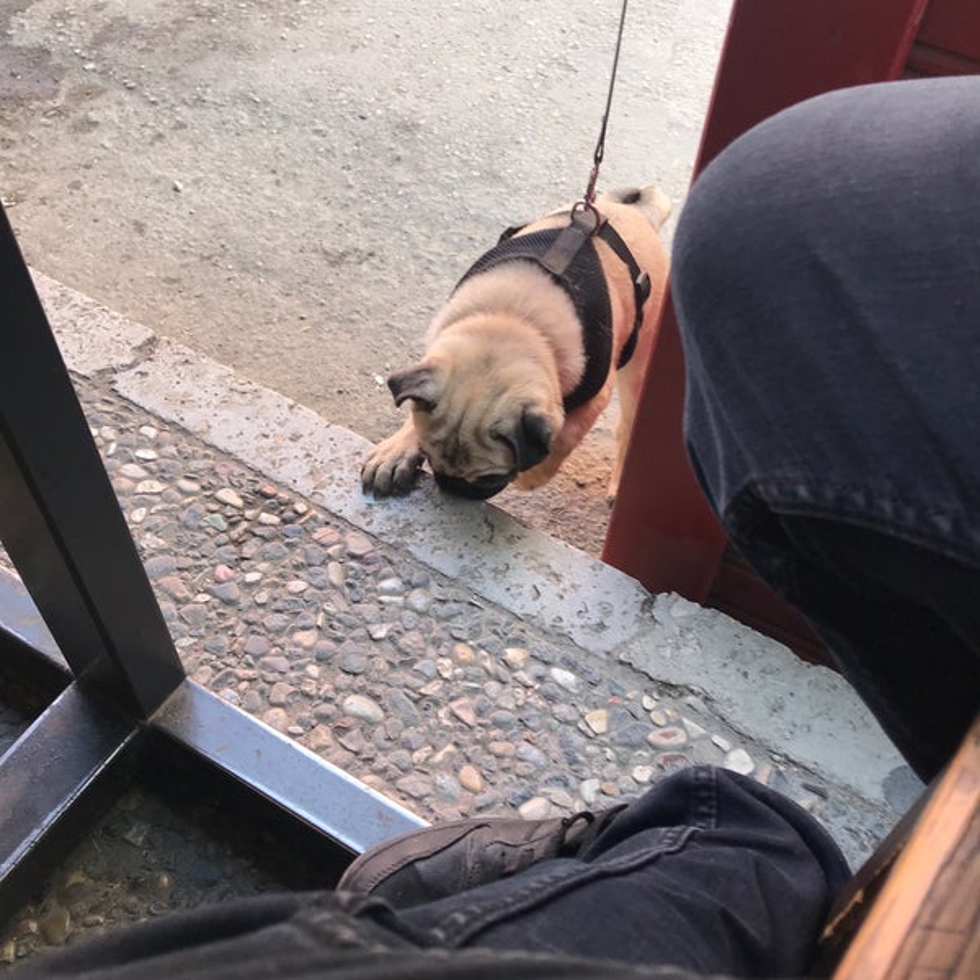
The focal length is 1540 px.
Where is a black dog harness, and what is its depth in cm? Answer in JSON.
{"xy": [579, 286], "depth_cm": 155.4}
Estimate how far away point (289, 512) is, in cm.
129.7
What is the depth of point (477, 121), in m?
2.115
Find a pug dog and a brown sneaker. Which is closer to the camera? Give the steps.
Pug dog: pixel (531, 351), depth ~ 154.2 cm
Brown sneaker: pixel (467, 856), depth ~ 97.1 cm
Comparison: 97.1 < 154.2
Closer to the camera: brown sneaker
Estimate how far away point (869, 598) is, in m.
0.710
